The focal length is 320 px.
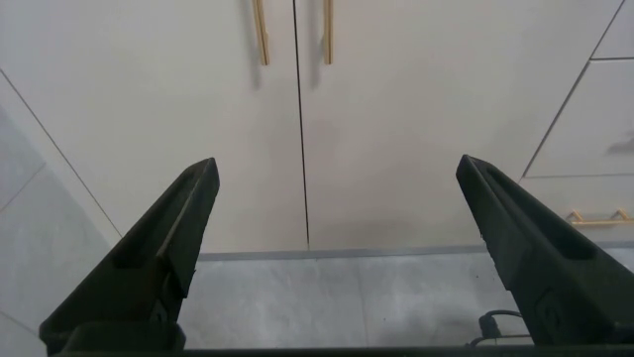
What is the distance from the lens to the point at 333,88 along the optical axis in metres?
0.419

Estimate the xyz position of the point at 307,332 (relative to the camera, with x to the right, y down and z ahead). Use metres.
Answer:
(-0.017, 0.311, 0.664)

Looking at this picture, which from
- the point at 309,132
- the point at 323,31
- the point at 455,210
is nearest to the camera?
the point at 323,31

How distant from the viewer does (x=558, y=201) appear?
1.968ft

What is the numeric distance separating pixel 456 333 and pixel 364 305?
19.4cm

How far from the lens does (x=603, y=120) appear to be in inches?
18.70

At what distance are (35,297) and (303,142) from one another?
18.11 inches

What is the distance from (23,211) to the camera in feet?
1.493

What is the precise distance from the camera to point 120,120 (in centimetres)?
44.9

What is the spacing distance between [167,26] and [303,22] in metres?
0.153

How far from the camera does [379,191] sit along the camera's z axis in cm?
55.6

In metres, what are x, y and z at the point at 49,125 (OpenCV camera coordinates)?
(-0.375, -0.078, 0.451)

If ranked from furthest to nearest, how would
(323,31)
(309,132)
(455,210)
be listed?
(455,210)
(309,132)
(323,31)

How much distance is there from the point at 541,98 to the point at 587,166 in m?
0.194

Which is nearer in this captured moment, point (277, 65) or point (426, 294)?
point (277, 65)

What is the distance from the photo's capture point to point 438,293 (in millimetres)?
717

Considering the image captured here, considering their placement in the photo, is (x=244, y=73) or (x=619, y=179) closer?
(x=244, y=73)

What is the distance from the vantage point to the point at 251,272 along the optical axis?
74.2cm

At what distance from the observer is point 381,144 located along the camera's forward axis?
0.485 m

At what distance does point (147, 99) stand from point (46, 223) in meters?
0.262

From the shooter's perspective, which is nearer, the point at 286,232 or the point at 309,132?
the point at 309,132

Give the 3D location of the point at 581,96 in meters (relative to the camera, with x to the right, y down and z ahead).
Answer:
(0.368, -0.117, 0.445)

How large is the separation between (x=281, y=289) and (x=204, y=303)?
17.0cm
